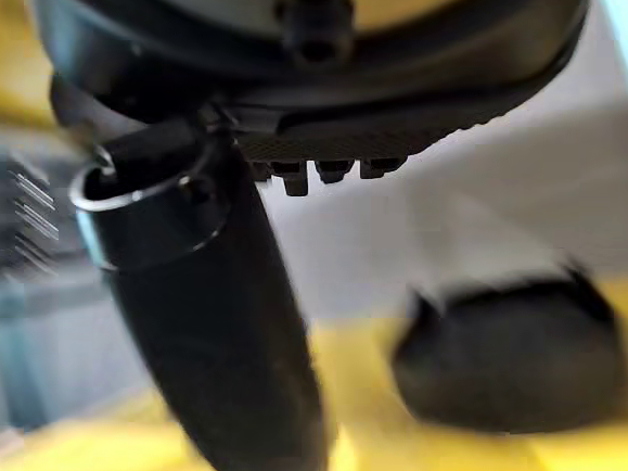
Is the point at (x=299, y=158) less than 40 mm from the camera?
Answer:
no
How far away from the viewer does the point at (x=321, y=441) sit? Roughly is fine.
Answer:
82 mm, roughly.
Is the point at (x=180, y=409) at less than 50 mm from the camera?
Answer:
no
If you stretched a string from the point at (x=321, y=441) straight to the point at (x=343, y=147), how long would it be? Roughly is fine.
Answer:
The distance is about 72 mm.
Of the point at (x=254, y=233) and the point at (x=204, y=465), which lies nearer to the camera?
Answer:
The point at (x=254, y=233), by the look of it.
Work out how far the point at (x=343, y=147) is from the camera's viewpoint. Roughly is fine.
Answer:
The camera is 70 mm from the point at (x=343, y=147).
